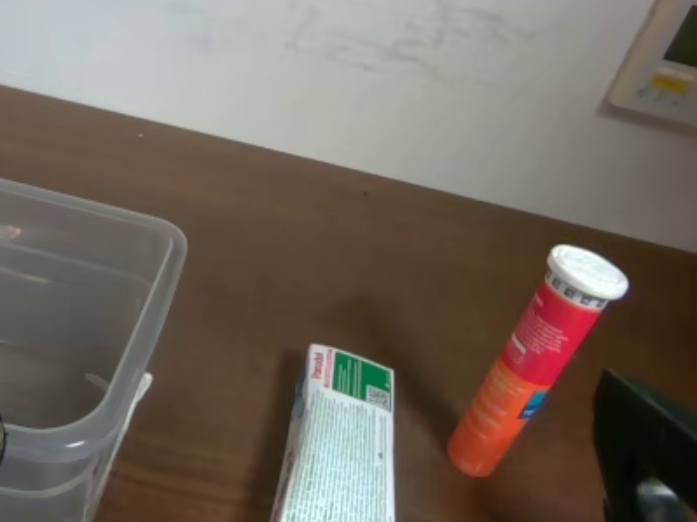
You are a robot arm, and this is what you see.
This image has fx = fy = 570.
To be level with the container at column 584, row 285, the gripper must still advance 13.5 centimeters.
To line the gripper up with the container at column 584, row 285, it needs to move 13.2 centimeters right.
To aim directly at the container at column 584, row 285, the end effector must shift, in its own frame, down.
